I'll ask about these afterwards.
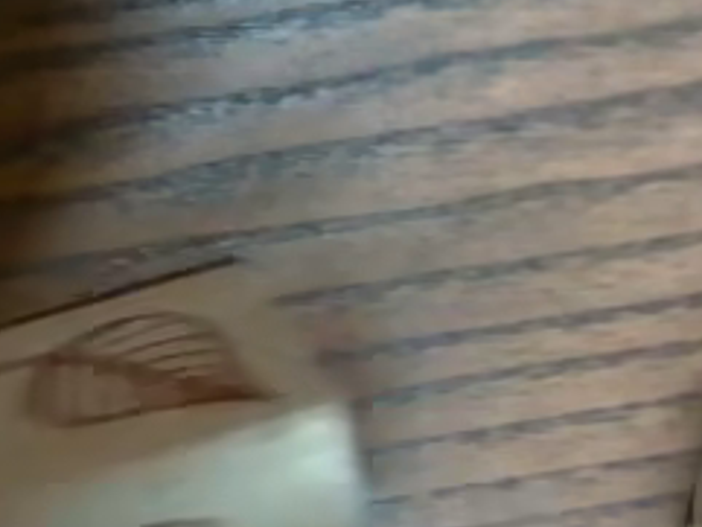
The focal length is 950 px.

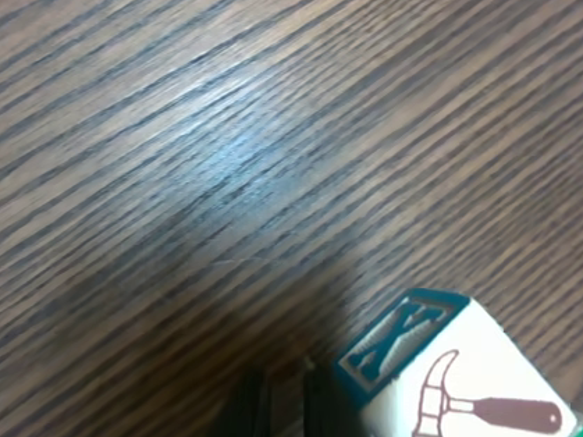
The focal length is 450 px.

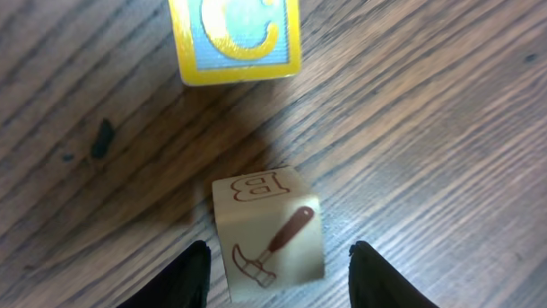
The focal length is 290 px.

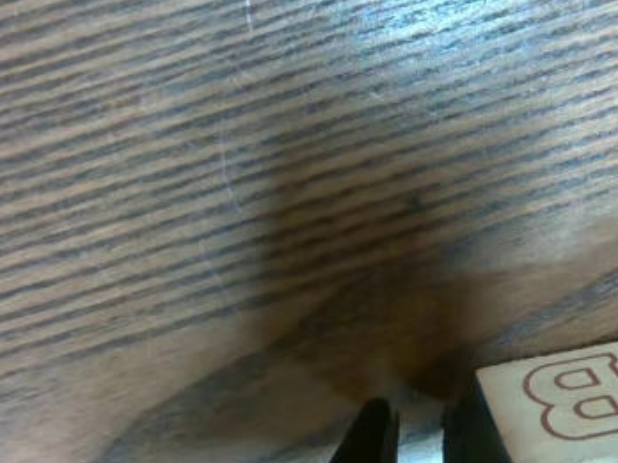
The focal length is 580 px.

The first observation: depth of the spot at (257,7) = 0.085 metres
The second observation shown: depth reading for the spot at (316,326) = 0.105 metres
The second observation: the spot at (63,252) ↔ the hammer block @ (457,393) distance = 0.085 metres
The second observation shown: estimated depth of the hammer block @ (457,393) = 0.078 metres
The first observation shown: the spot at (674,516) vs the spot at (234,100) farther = the spot at (674,516)
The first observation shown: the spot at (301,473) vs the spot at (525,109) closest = the spot at (301,473)
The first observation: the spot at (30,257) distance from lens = 0.086 metres
